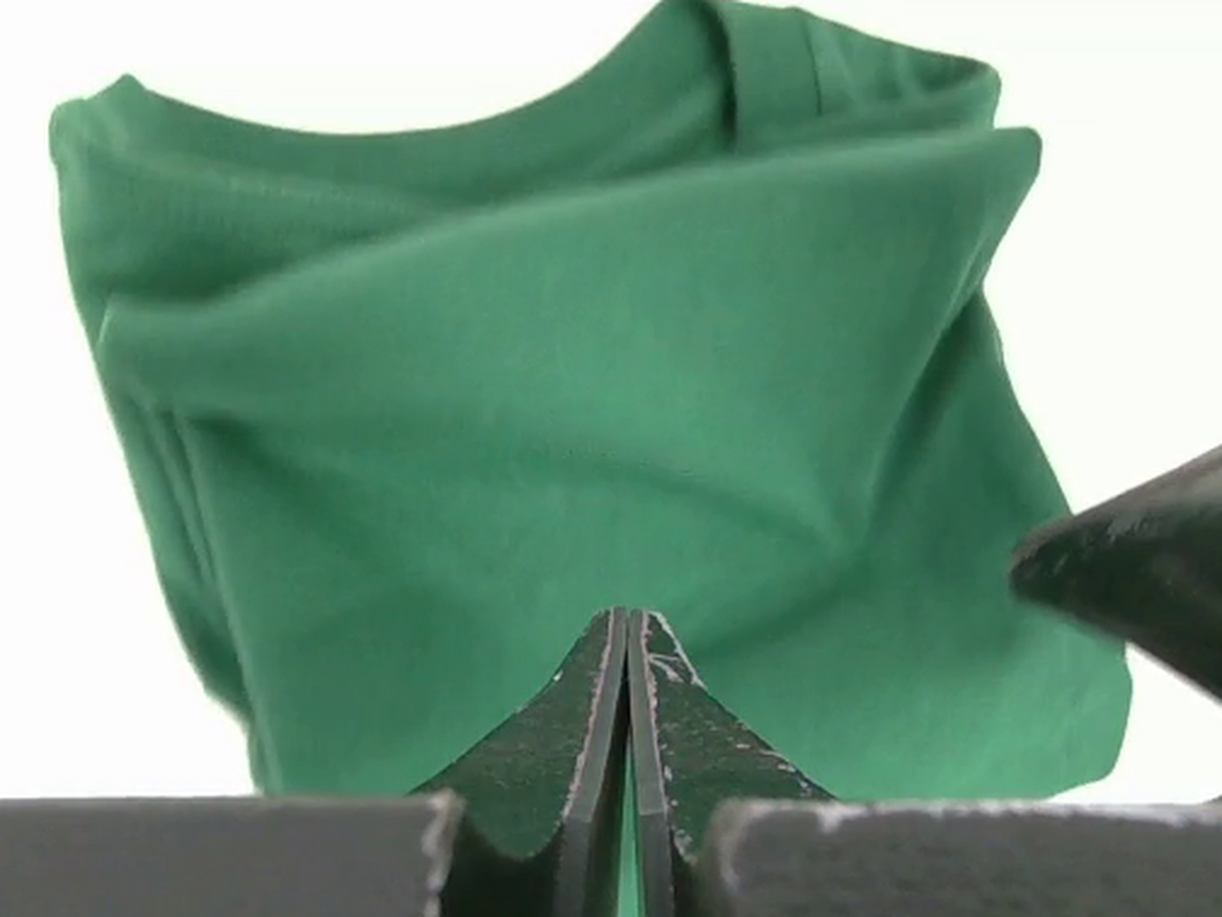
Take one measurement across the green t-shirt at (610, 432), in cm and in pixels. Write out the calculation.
Real size ≈ 21.7 cm
Edges: (142, 505), (1002, 371)
Size in pixels = √((1002 − 142)² + (505 − 371)²) = 870 px
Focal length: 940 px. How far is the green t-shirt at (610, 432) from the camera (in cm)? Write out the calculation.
Depth = focal length × real size / size in pixels = 940 × 21.7 / 870 = 23.4 cm
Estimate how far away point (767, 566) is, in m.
0.243
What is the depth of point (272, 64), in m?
0.219
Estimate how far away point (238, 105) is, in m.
0.217
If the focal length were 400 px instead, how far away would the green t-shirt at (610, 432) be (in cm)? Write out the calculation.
Depth = focal length × real size / size in pixels = 400 × 21.7 / 870 = 10.0 cm
